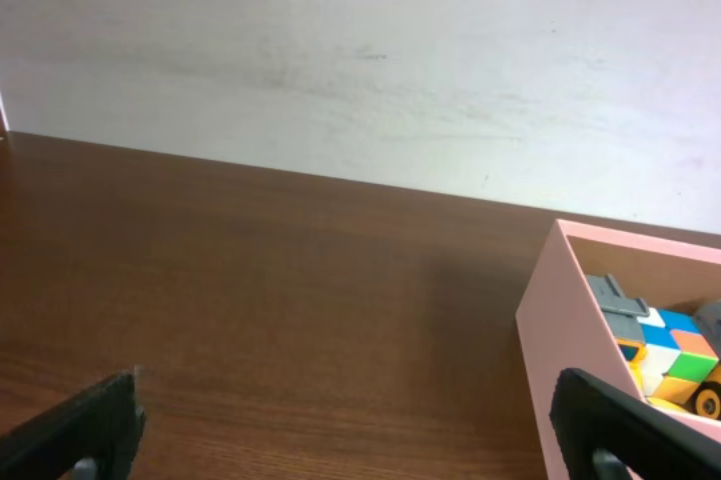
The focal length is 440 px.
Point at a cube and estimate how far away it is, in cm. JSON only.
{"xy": [692, 367], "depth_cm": 30.6}
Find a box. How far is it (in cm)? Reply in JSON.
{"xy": [680, 274], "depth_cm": 34.5}
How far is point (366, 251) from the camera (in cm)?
46.5
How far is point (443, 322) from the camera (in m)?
0.38
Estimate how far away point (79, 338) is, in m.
0.32
